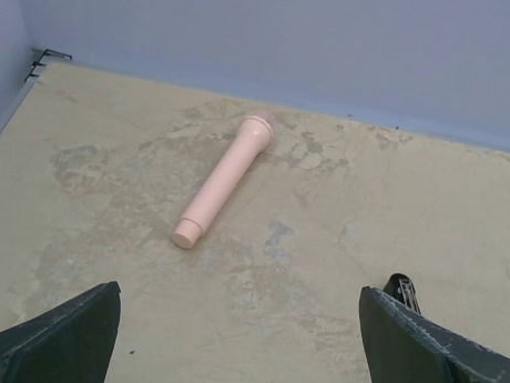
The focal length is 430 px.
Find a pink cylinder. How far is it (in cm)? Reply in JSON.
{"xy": [254, 134], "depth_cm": 55.6}
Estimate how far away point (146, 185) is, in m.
0.517
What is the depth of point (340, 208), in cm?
56.1
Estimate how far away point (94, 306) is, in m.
0.124
